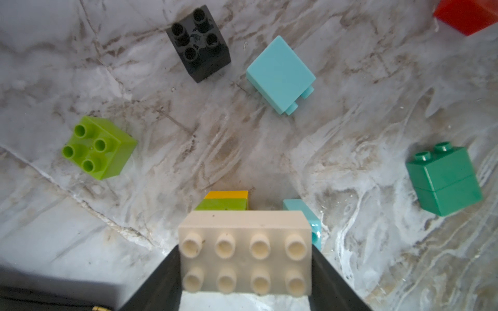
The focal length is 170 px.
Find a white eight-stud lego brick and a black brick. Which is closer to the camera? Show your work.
White eight-stud lego brick: at (245, 252), depth: about 8.1 cm
Black brick: at (199, 43), depth: about 11.6 cm
Compare the depths: 8.1 < 11.6
Answer: white eight-stud lego brick
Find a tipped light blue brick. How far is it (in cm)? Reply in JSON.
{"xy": [280, 73], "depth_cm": 12.1}
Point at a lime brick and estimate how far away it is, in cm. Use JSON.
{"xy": [98, 148], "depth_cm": 11.8}
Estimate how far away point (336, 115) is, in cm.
13.7
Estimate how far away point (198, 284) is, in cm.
8.1
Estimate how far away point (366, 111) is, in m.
0.137
